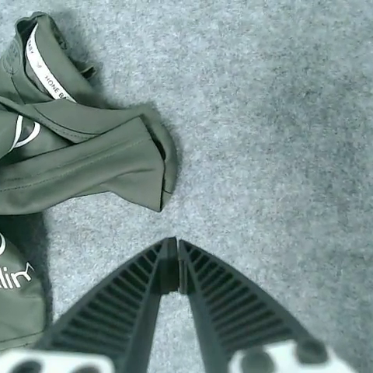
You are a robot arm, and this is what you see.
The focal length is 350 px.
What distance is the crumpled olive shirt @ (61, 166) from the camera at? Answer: Roughly 0.251 m
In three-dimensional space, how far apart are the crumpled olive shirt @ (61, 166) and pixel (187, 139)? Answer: Roughly 0.094 m
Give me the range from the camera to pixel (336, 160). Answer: Roughly 0.263 m
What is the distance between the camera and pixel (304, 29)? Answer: Roughly 0.264 m
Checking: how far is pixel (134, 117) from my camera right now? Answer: Roughly 0.264 m
